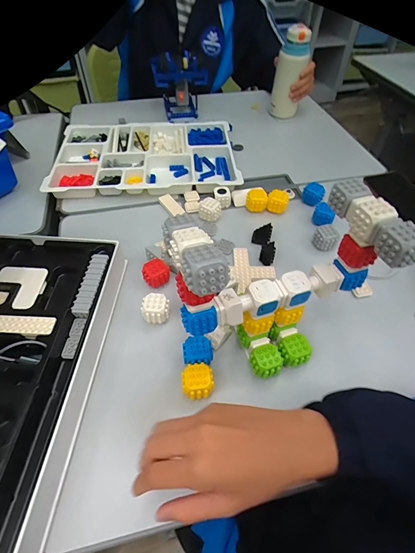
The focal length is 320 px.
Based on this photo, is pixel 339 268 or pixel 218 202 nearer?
pixel 339 268

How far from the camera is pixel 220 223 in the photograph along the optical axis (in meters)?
0.583

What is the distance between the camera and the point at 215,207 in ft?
1.866

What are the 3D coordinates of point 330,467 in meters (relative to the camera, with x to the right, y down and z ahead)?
(0.095, 0.149, 0.250)

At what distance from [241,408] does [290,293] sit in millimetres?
138

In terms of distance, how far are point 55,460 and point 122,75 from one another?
101.7 centimetres

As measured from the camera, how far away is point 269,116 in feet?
2.929

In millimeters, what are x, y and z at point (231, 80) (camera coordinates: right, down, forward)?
(79, -638, 1045)

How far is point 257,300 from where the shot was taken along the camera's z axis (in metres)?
0.346

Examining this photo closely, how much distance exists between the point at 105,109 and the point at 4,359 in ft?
2.526

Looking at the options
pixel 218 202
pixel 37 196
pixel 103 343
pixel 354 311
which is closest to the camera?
pixel 103 343

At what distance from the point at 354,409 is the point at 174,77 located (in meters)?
0.794

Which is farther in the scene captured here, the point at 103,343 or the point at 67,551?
the point at 103,343

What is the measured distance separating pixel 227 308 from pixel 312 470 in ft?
0.520

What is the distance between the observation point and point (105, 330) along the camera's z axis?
0.443 meters

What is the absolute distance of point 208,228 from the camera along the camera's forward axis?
1.872ft

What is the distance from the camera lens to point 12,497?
312mm

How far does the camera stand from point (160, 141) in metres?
0.755

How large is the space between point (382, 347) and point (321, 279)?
199 mm

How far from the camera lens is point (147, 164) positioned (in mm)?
673

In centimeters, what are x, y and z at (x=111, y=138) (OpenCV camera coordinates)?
(-21.8, -31.5, 73.3)

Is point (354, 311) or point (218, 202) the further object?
point (218, 202)

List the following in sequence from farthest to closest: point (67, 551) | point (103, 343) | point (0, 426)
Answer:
point (103, 343), point (0, 426), point (67, 551)
